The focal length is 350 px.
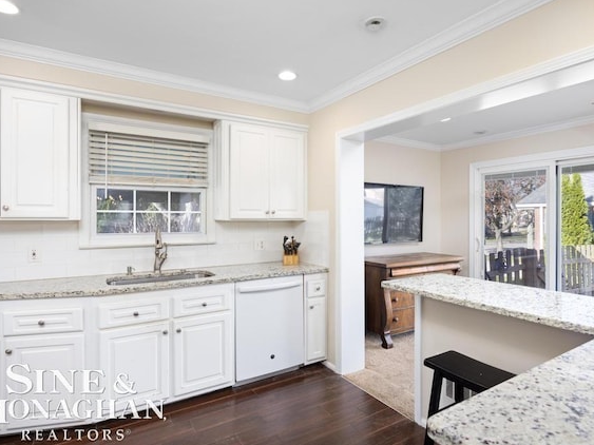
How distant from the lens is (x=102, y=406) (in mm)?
2389

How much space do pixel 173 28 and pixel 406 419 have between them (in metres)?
3.05

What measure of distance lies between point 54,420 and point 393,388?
243 centimetres

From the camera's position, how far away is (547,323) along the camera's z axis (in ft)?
4.70

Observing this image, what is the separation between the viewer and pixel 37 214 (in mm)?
2522

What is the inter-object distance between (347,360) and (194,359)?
1357 mm

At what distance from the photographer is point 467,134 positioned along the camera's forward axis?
4472 mm

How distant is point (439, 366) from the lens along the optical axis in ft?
5.77

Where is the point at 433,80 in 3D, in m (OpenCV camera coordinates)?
(0.92, -0.95, 2.30)

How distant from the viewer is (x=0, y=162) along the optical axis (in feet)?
7.94

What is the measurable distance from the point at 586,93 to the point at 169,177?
382cm

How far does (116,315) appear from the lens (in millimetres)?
2425

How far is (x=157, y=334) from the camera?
2.56 meters

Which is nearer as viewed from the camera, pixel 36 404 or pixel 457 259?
pixel 36 404

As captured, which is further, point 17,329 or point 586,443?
point 17,329

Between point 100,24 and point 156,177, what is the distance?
4.31ft

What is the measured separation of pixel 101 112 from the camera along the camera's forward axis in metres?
2.94

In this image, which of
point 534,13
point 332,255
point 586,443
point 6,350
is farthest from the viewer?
point 332,255

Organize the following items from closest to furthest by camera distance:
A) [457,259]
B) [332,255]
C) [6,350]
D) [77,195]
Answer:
1. [6,350]
2. [77,195]
3. [332,255]
4. [457,259]

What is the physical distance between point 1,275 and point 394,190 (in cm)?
417

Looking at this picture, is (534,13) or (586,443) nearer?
(586,443)

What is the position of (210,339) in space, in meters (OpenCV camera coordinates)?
(-0.68, 0.92, 2.76)

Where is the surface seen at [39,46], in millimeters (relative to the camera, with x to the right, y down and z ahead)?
(-1788, -1224, 2473)
